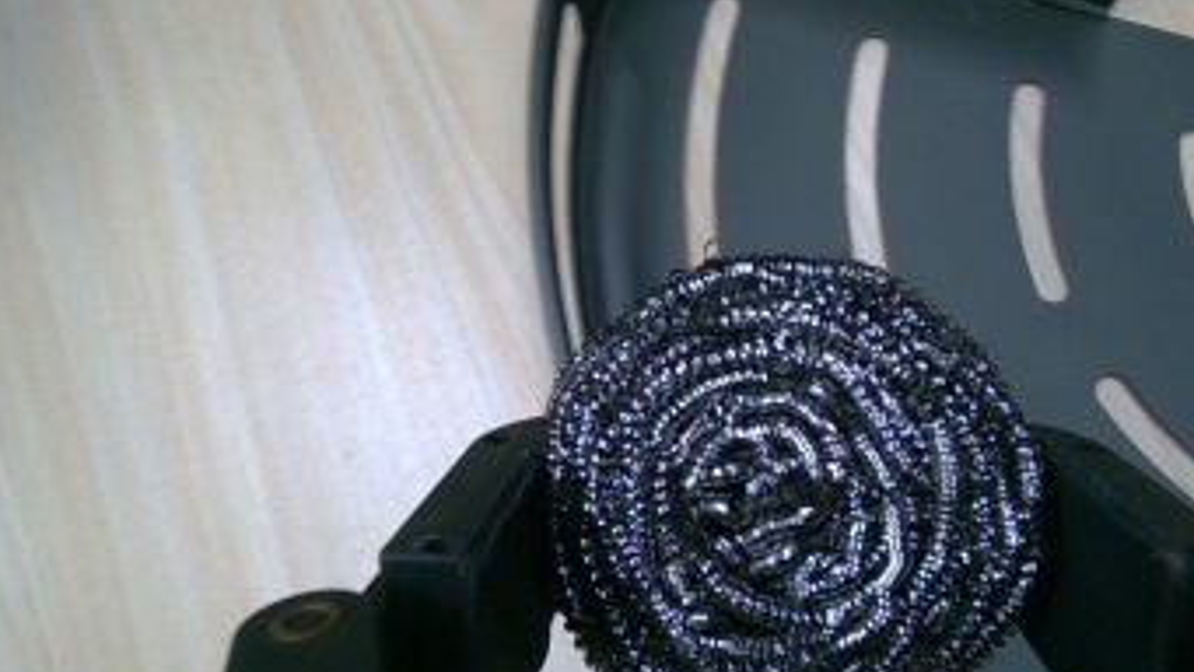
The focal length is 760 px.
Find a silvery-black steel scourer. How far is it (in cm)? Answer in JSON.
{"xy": [796, 463], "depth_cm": 7.3}
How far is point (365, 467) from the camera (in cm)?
18.8
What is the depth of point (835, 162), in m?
0.189
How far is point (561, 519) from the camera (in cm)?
8.0
